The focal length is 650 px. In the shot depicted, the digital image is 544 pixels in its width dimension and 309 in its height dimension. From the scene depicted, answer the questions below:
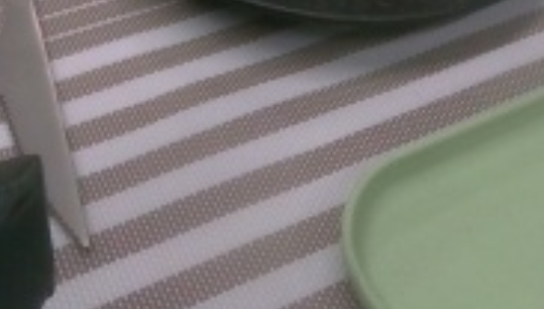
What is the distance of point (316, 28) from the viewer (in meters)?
0.257

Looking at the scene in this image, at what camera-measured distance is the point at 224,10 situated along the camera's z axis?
0.259 m

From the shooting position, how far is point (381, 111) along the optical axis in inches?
9.14

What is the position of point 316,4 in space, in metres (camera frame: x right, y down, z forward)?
(0.016, -0.055, 0.235)

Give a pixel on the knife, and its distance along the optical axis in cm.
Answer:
[25,69], 23.0 cm

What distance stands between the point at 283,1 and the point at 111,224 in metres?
0.100

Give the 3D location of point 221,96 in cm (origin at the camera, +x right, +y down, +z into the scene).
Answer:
(-1.8, -2.1, 23.1)

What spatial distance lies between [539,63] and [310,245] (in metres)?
0.123

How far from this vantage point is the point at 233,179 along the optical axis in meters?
0.210

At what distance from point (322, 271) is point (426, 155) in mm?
52

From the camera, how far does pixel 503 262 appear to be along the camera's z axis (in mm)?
196

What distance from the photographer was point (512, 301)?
0.189 meters

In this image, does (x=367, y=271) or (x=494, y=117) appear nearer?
(x=367, y=271)

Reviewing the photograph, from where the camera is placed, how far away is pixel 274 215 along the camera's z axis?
203mm

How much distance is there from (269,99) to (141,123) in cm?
4.6

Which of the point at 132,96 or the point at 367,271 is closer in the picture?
the point at 367,271

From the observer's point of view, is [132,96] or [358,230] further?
[132,96]

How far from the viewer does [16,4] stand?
0.248m
